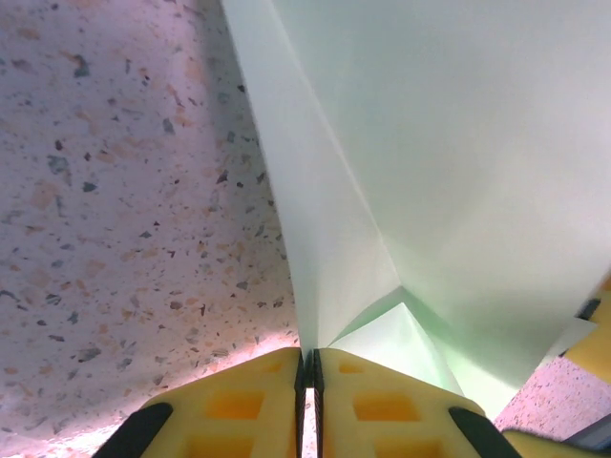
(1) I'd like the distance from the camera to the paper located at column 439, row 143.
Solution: Around 11.0 centimetres
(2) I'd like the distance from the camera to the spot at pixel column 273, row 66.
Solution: Around 8.0 centimetres
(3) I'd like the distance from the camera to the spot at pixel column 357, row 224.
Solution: Around 10.5 centimetres
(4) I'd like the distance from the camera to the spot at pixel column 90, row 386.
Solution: Around 8.3 centimetres
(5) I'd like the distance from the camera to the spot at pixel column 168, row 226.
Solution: Around 8.0 centimetres
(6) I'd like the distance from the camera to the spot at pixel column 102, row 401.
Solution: Around 8.6 centimetres
